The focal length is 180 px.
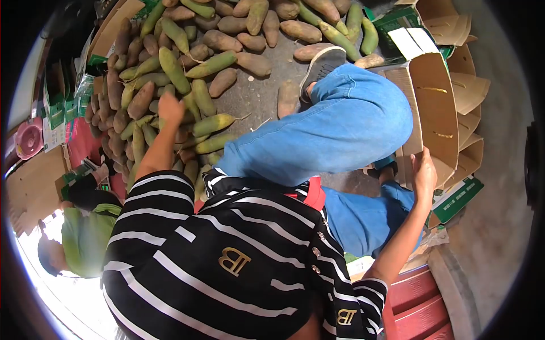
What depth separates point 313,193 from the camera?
34.8cm

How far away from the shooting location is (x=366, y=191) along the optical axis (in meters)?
0.748

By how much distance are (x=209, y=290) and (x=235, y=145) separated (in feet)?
0.969

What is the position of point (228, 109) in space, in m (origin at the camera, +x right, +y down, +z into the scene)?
(-0.170, -0.226, 0.653)

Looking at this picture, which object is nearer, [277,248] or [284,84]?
[277,248]

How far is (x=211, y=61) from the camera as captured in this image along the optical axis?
1.638 feet

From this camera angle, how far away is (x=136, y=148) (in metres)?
0.509

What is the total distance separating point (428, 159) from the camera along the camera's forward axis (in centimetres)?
27.3

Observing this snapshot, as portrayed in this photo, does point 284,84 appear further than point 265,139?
Yes

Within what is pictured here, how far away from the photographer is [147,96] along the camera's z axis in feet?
1.565

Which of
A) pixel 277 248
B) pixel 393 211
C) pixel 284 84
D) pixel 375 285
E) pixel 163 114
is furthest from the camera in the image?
pixel 284 84

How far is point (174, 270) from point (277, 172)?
0.755 feet

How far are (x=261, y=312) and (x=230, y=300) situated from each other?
0.104 ft

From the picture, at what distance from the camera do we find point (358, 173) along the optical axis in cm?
73.4

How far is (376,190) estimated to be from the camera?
72.6 centimetres

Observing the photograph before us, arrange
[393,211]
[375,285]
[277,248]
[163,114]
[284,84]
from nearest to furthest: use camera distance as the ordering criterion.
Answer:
[277,248]
[375,285]
[393,211]
[163,114]
[284,84]

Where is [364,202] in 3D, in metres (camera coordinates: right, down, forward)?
(0.257, 0.101, 0.427)

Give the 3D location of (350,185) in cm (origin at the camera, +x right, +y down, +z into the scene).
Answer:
(37.3, 9.2, 76.3)

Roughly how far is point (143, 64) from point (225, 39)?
0.313 meters

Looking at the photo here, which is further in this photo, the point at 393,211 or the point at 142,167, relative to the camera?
the point at 393,211

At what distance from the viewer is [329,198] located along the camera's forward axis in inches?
17.99

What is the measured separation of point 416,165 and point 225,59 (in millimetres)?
632

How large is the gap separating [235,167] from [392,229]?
0.396 m
